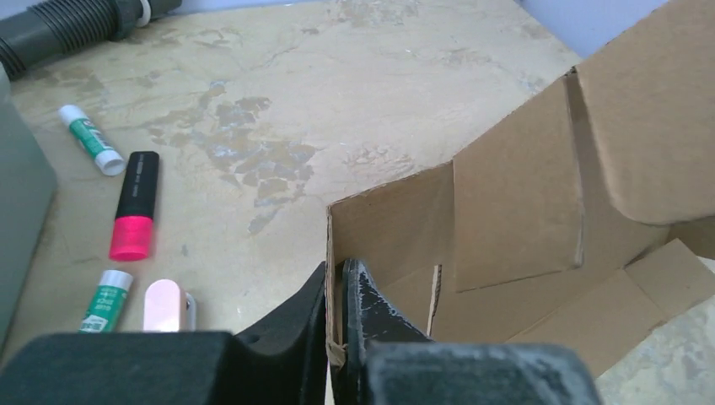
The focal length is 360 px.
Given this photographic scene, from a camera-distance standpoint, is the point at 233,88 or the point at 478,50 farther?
the point at 478,50

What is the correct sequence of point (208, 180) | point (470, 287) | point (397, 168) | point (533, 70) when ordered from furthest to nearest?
point (533, 70), point (397, 168), point (208, 180), point (470, 287)

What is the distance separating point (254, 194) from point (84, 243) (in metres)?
0.14

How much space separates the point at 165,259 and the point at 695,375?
460 millimetres

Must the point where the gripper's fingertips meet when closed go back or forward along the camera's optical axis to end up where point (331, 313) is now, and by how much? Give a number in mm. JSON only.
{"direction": "back", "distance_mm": 53}

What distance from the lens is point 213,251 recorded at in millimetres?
301

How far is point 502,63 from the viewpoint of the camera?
0.53 metres

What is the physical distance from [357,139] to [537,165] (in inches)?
11.47

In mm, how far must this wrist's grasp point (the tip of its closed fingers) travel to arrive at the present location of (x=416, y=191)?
43

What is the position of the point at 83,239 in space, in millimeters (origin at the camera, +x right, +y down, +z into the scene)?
(-222, 28, 287)

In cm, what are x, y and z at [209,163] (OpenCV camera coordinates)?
(-14.6, -3.9, 34.8)

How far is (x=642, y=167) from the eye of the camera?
0.09 metres

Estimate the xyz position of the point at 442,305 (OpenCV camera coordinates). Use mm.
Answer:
(45, 56, 202)

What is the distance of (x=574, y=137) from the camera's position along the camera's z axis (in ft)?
0.36

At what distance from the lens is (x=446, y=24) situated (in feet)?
1.86

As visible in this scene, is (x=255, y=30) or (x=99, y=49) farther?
(x=255, y=30)

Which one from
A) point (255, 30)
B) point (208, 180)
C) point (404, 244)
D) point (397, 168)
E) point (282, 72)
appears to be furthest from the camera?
point (255, 30)

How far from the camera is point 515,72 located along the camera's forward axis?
20.62 inches

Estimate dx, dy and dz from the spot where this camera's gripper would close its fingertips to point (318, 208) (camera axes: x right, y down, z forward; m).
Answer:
(-0.034, -0.020, 0.193)

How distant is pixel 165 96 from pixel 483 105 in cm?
37.6

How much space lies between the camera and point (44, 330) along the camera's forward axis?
0.25 m

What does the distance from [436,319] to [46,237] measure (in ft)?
0.99

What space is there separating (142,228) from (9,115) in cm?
10.8

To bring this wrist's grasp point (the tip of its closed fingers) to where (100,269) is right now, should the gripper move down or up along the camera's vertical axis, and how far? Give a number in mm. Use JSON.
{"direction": "down", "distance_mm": 26}

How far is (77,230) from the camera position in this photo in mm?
290

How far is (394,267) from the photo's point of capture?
172 mm
